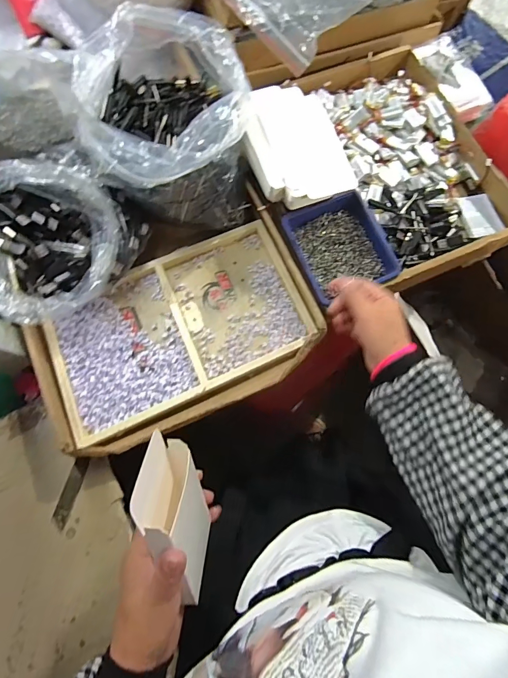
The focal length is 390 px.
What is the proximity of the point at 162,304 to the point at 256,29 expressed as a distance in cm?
40.4

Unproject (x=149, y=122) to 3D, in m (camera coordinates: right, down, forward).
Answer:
(-0.138, -0.290, 0.482)

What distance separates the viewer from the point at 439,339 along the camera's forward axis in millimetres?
1275

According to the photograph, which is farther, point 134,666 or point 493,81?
point 493,81

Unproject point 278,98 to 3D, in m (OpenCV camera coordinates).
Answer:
(0.032, -0.328, 0.479)

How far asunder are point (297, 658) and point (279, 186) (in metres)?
0.432

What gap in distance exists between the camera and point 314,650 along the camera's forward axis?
0.795 feet

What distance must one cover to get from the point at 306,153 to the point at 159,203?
203 mm

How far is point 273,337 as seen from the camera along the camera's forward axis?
54.5 centimetres

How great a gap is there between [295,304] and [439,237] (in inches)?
9.57

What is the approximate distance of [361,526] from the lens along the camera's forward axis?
0.415m

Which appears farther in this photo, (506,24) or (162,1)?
(506,24)

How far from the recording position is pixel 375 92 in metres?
0.580

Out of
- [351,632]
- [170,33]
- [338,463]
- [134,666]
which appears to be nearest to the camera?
[351,632]

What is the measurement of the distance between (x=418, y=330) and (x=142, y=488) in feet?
2.661

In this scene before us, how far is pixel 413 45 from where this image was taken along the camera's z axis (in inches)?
24.12

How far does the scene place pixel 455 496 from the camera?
0.336 m

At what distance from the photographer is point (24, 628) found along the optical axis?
1.665 ft

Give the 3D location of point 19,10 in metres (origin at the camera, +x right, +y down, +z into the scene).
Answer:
(-0.391, -0.550, 0.587)

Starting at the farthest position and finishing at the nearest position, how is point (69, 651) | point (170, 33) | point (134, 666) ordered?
point (69, 651) > point (170, 33) > point (134, 666)

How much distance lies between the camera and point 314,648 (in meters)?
0.243

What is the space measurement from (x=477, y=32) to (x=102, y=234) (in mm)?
1254

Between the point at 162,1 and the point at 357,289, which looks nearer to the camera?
the point at 357,289
